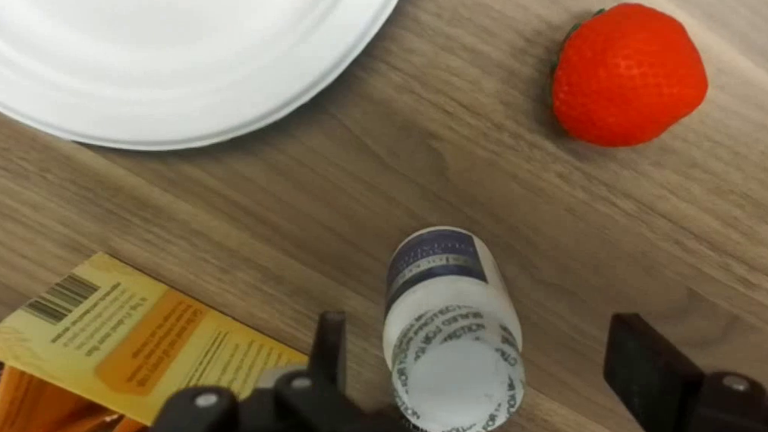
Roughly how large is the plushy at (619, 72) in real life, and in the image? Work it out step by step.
Actual size ≈ 4.3 cm
Edges: (589, 20), (657, 136)
Size in pixels = √((657 − 589)² + (136 − 20)²) = 134 px
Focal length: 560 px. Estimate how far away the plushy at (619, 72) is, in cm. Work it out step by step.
Depth = focal length × actual size ÷ size in pixels = 560 × 4.3 ÷ 134 = 18.0 cm
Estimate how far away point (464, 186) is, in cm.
22.8
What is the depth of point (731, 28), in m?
0.200
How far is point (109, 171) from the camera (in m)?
0.234
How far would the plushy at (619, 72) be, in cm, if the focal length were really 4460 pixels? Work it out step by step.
Depth = focal length × actual size ÷ size in pixels = 4460 × 4.3 ÷ 134 = 143.1 cm
